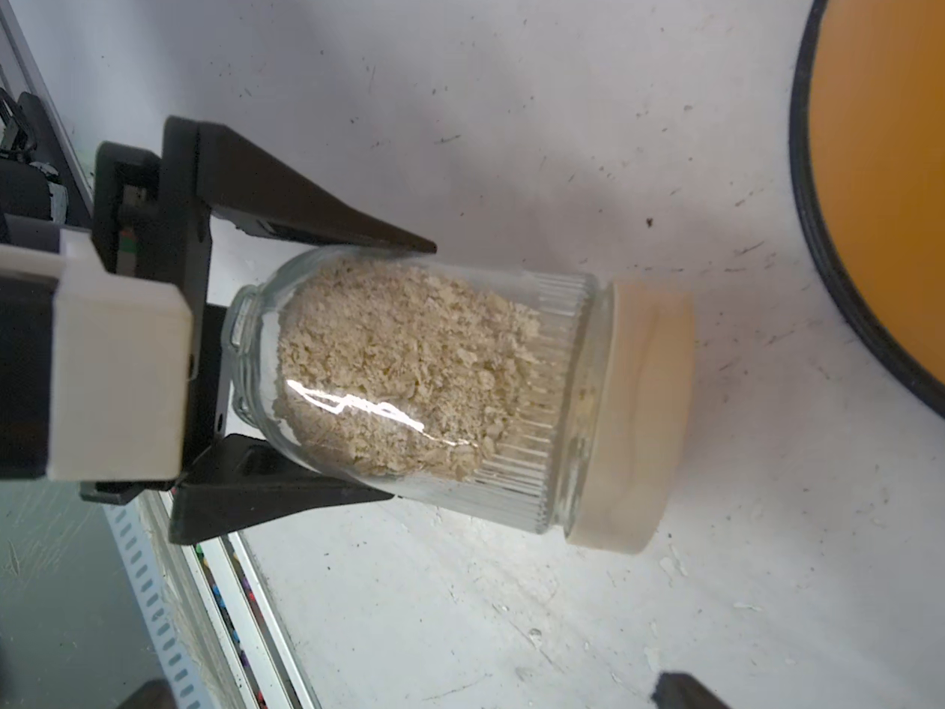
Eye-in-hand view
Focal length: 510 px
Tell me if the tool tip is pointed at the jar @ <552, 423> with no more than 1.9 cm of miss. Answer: No
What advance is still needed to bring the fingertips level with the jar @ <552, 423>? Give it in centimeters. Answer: 5.8 cm
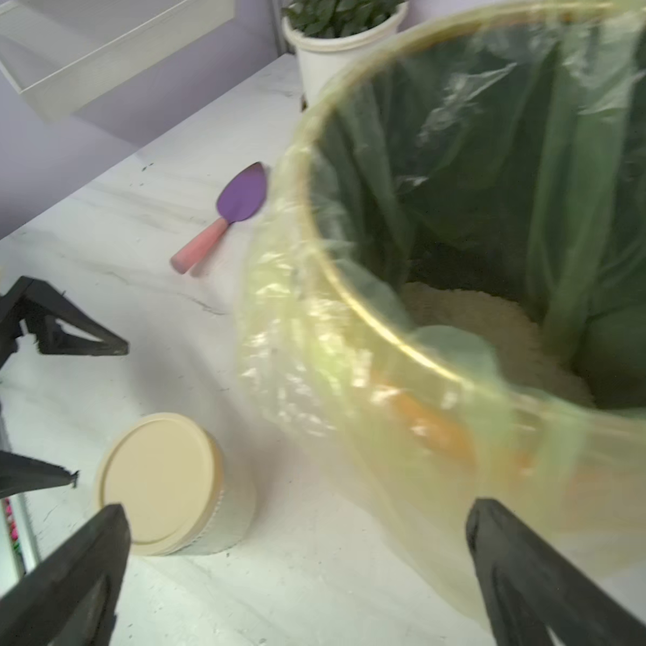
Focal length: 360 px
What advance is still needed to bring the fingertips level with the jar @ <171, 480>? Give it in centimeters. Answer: 10.1 cm
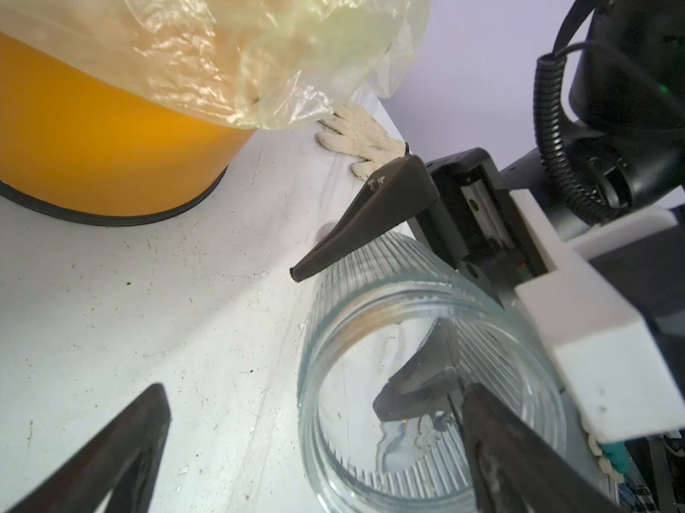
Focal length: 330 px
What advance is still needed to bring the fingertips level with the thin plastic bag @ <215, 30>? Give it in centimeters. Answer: 5.0 cm
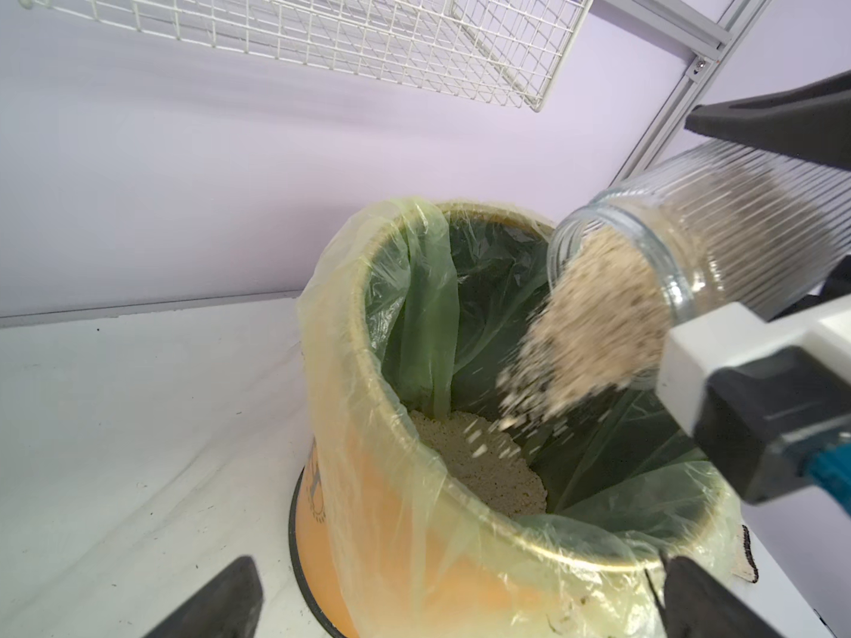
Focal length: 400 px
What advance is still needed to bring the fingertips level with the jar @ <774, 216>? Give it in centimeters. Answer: 8.3 cm
